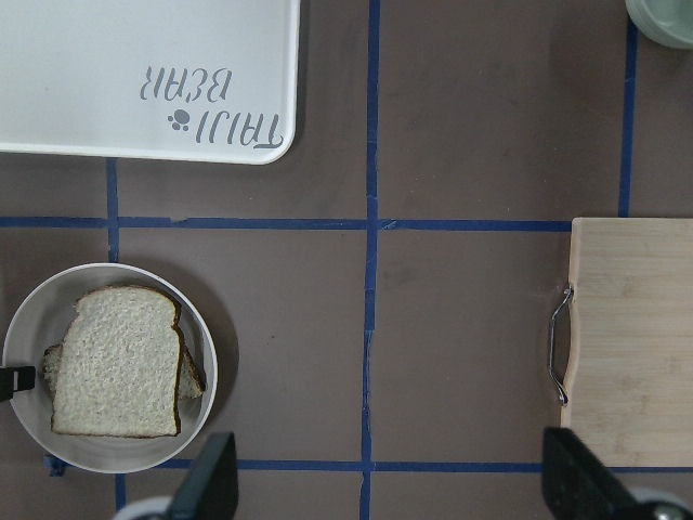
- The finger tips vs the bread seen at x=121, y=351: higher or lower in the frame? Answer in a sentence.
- In the frame, the finger tips appear lower than the bread seen at x=121, y=351.
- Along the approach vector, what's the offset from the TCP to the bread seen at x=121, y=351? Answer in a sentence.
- Ignoring sideways offset, the bread seen at x=121, y=351 is ahead of the fingertips along the tool axis by 28.4 centimeters.
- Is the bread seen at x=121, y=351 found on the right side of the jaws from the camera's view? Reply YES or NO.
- NO
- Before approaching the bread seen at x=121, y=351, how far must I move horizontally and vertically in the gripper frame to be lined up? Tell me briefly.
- You'd move 21.6 centimeters to the left and 5.0 centimeters down.
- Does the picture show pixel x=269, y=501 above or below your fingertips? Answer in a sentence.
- In the picture, pixel x=269, y=501 is below the fingertips.
